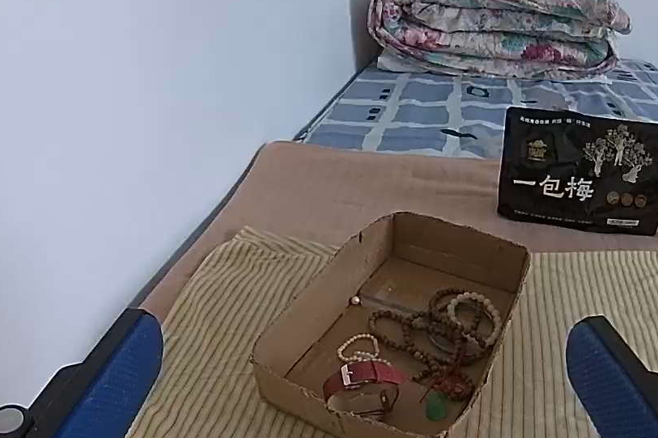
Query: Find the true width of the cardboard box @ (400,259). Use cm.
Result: Around 18.4 centimeters
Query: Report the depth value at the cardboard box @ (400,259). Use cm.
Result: Around 56.7 centimeters
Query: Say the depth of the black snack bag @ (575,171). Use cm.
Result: Around 61.8 centimeters
